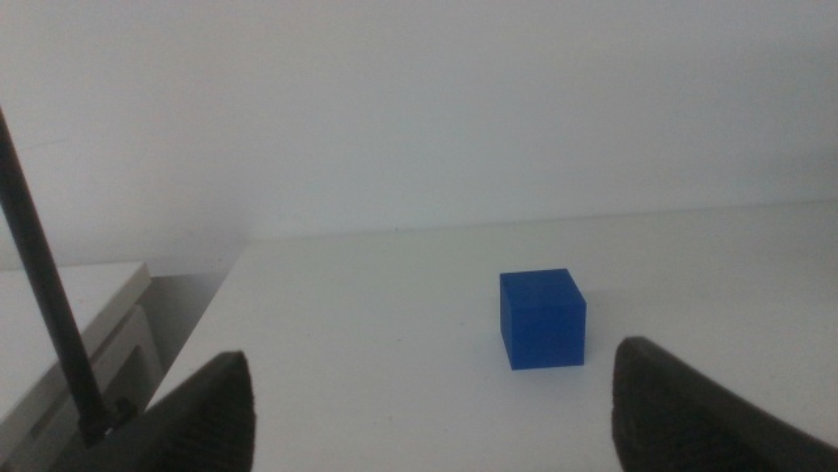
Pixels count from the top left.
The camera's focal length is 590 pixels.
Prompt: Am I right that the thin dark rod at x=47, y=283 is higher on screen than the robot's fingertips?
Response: Yes.

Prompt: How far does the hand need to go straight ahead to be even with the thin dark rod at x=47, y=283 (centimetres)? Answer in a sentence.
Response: The axial distance from the jaws to the thin dark rod at x=47, y=283 is 28.6 centimetres.

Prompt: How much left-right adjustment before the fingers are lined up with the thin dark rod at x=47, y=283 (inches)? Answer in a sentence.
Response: The TCP must translate sideways to align with the thin dark rod at x=47, y=283, by 10.6 inches left.

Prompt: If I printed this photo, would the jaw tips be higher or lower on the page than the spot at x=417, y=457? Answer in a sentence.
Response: In the photo, the jaw tips appear higher than the spot at x=417, y=457.

